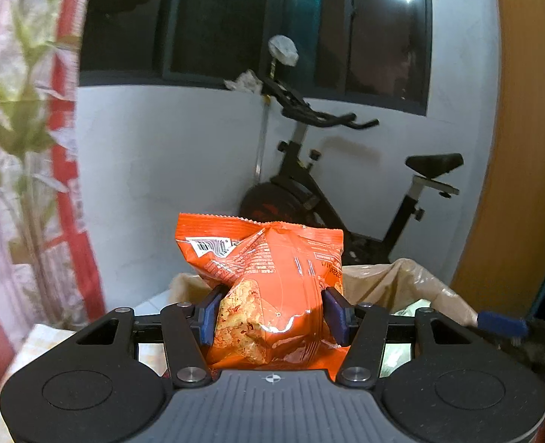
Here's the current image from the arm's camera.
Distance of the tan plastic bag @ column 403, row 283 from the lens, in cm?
About 32.0 cm

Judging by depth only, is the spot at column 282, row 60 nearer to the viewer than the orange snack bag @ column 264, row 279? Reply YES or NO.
NO

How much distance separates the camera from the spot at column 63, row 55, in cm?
About 41.1 cm

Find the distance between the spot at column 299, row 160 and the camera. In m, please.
About 1.261 m

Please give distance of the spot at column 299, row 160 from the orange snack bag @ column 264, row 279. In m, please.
About 1.183 m

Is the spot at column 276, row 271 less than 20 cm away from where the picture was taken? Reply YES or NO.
YES

